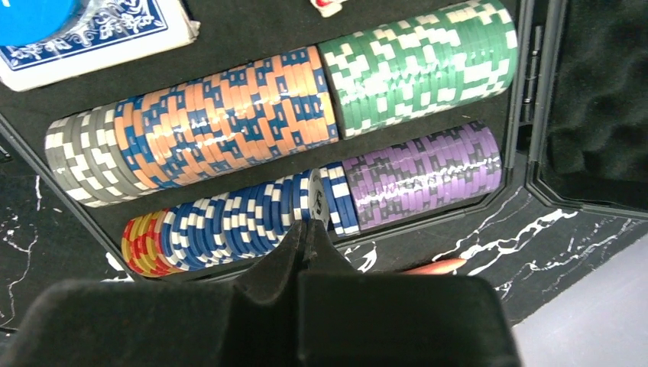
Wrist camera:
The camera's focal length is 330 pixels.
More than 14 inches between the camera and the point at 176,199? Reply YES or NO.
NO.
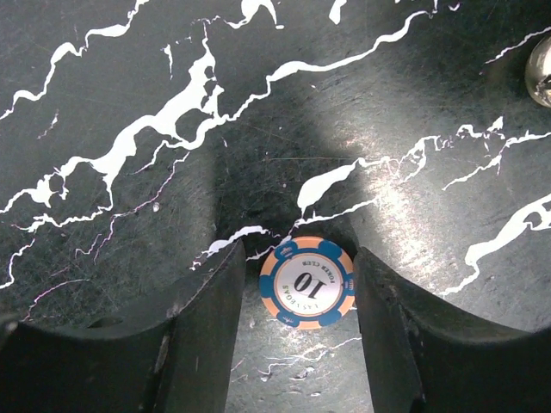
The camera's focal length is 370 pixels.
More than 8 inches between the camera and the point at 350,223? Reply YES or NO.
NO.
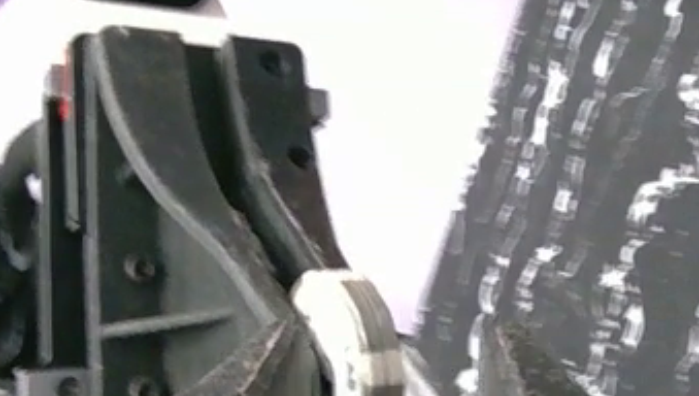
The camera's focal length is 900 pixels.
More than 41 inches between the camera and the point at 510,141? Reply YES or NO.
NO.
